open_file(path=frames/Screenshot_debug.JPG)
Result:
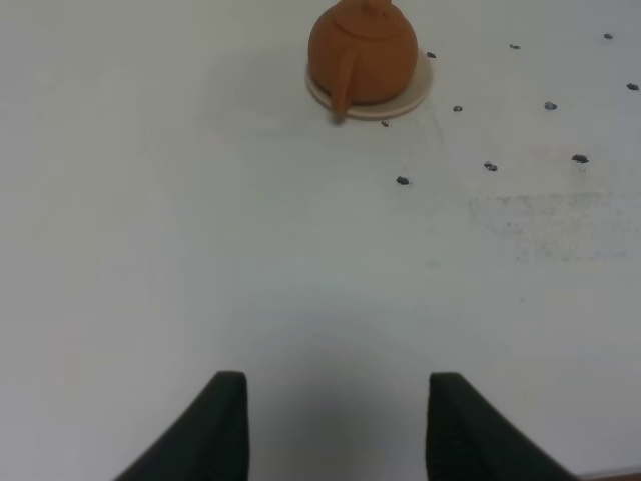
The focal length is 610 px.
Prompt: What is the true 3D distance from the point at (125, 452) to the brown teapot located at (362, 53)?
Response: 29.9 centimetres

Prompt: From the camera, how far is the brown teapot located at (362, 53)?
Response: 43.7 centimetres

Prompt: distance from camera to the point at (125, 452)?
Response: 30.4 centimetres

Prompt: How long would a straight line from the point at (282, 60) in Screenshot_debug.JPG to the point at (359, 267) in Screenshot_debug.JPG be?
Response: 23.5 centimetres

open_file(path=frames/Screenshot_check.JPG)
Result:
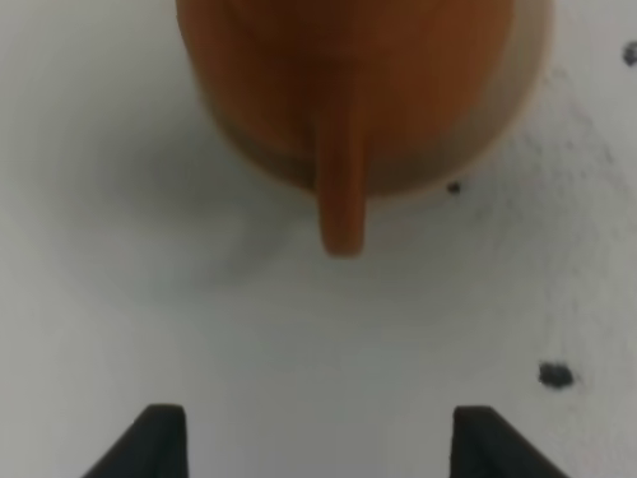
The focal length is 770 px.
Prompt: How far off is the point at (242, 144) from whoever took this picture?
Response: 21.6 centimetres

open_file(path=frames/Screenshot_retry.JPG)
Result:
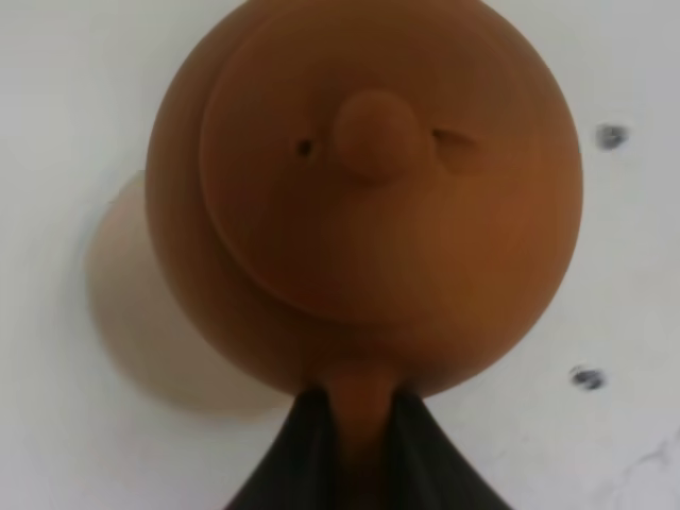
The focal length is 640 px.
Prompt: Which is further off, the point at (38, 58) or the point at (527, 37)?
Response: the point at (38, 58)

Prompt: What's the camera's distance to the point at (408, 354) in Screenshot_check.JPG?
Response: 19.7 centimetres

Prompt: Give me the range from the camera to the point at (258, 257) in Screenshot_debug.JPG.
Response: 38.2 centimetres

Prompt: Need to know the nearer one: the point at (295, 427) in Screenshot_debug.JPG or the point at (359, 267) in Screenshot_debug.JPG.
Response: the point at (295, 427) in Screenshot_debug.JPG

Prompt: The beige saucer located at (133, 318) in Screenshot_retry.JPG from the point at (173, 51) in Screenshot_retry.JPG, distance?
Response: 10.1 centimetres

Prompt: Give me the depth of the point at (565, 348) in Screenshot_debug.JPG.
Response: 33.9 centimetres

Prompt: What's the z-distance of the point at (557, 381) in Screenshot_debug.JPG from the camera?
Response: 32.6 centimetres

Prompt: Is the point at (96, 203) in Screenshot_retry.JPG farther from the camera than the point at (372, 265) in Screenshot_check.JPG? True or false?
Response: true

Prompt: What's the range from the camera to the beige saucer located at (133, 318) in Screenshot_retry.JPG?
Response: 22.2 centimetres

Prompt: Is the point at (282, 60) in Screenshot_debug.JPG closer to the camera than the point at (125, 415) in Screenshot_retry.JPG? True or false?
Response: false

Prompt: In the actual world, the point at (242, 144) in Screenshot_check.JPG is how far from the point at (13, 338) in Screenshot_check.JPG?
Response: 8.3 centimetres

